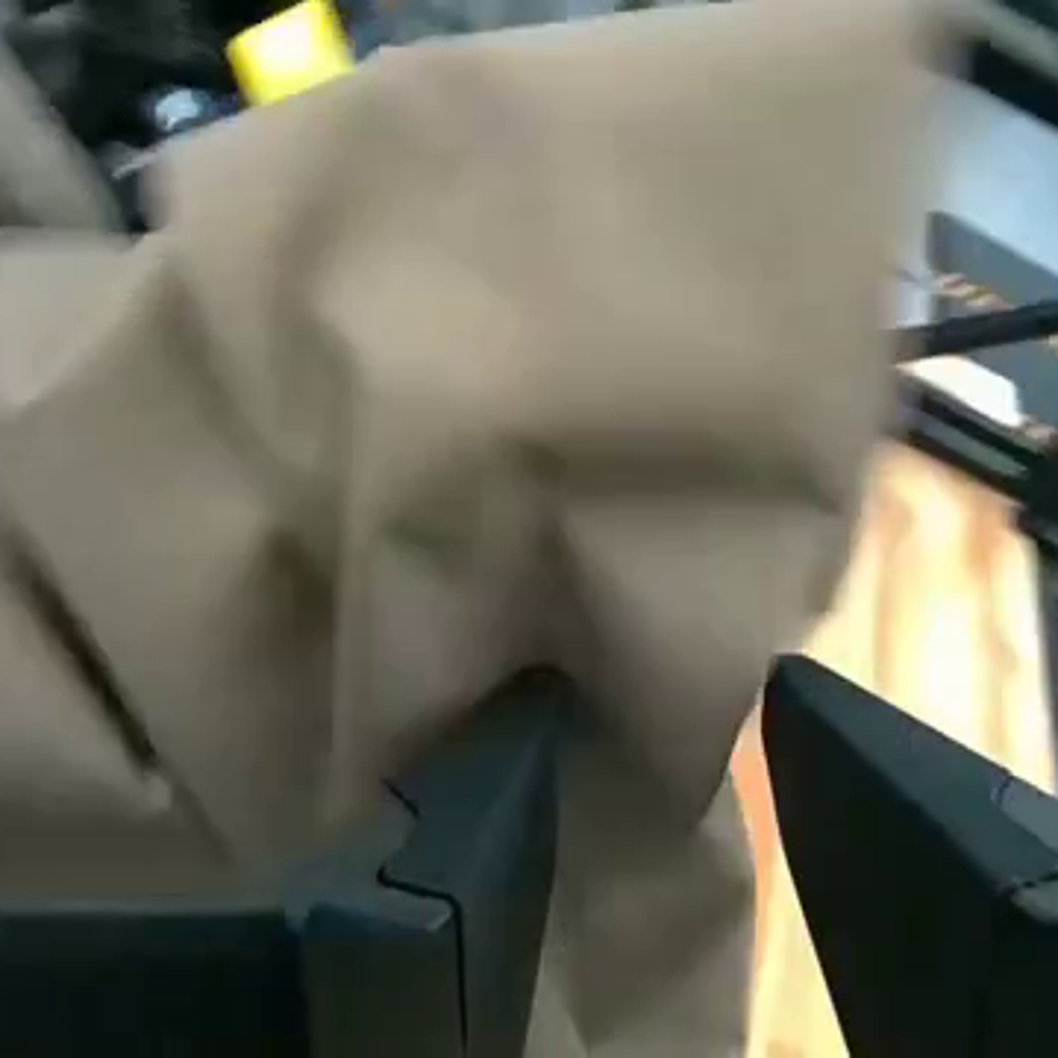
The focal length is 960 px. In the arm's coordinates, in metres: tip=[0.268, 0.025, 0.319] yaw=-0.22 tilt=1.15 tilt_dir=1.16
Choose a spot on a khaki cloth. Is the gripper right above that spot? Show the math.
Khaki cloth: pixel (451, 442)
Spot straight below the gripper: (663, 705)
Gap right in the image ≈ -0.033 m
Gap up in the image ≈ 0.007 m
Image right, in the arm's axes = (cos(yaw), sin(yaw)) = (cos(-0.22), sin(-0.22)) = (0.976, -0.218)
Image up, in the arm's axes = (-sin(yaw), cos(yaw)) = (0.218, 0.976)
Move = gap right × image right + gap up × image up = -0.033 × (0.976, -0.218) + 0.007 × (0.218, 0.976) = (-0.031, 0.014) m
New position = tip + move = (0.268, 0.025) + (-0.031, 0.014) = (0.237, 0.039) m
Length of the move = √((-0.031)² + 0.014²) = 0.034 m
Lined up (within 0.02 m)? 0.034 ≥ 0.02, so no
